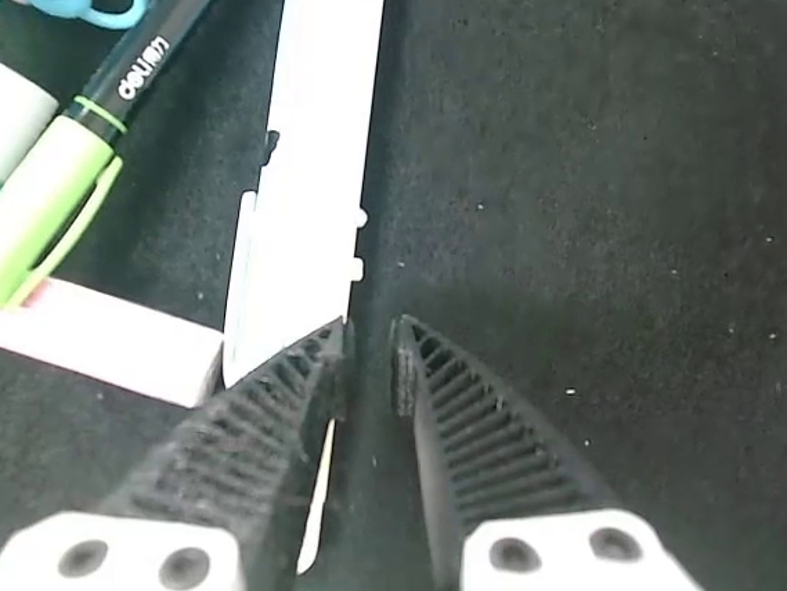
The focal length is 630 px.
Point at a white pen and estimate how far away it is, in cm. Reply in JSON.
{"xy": [313, 162], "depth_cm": 14.0}
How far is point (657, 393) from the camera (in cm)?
14.4
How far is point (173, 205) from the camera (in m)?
0.146
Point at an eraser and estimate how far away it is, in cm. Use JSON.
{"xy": [94, 343], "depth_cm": 12.5}
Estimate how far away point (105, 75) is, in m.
0.129
